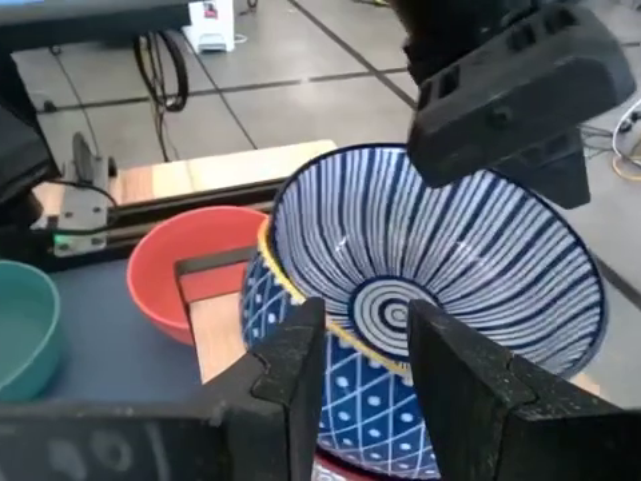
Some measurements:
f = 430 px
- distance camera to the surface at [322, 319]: 9.1 centimeters.
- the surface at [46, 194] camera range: 50.8 centimeters.
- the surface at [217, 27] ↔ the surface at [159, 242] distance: 296.6 centimeters.
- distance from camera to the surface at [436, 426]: 8.1 centimeters.
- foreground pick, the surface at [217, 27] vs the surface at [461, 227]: The surface at [461, 227].
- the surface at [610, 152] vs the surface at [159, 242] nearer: The surface at [159, 242].
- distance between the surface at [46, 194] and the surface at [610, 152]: 270.5 centimeters.
